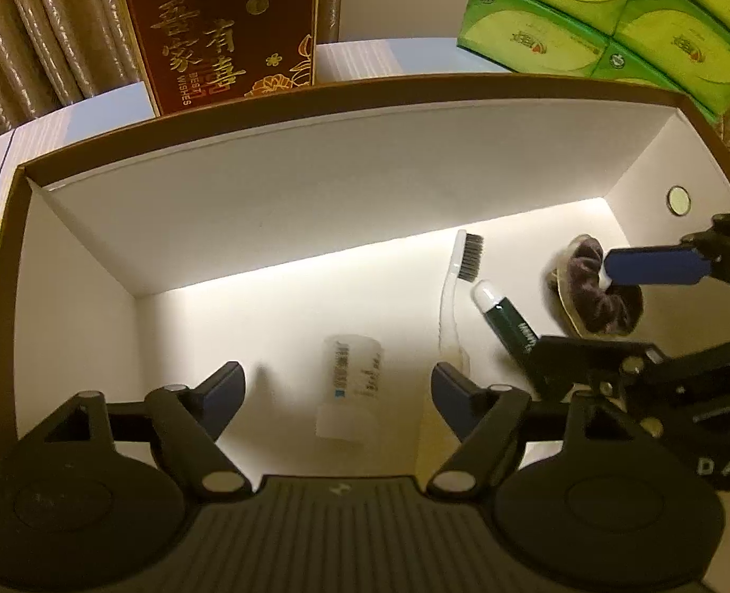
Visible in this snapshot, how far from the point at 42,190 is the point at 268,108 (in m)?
0.085

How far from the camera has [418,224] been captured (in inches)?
8.56

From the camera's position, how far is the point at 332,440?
182 mm

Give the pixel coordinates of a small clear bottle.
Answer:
(350, 392)

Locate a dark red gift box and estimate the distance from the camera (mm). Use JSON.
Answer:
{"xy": [231, 26], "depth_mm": 155}

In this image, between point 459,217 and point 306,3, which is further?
point 459,217

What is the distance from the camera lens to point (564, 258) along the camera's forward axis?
0.202 metres

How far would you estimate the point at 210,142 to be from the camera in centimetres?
11.6

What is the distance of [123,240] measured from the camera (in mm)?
144

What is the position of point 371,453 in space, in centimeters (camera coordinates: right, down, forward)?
(0.3, 7.5, 18.2)

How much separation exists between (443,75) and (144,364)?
186mm

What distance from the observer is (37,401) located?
8.2cm

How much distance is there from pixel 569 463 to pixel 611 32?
1.135ft

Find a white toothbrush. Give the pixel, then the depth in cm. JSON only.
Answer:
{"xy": [447, 298], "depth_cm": 21.7}

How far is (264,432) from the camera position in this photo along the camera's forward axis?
0.180 m

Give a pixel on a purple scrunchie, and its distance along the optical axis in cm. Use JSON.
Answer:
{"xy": [602, 302], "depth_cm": 18.8}

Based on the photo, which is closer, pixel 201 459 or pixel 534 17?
pixel 201 459

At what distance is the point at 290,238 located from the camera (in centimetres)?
18.9

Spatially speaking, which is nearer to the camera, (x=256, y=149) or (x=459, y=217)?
(x=256, y=149)

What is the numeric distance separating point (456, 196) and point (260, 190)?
0.340ft

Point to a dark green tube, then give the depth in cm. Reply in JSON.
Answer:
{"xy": [506, 323], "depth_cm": 20.4}

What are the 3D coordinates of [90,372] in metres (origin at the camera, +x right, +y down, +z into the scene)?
(-0.101, 0.029, 0.121)
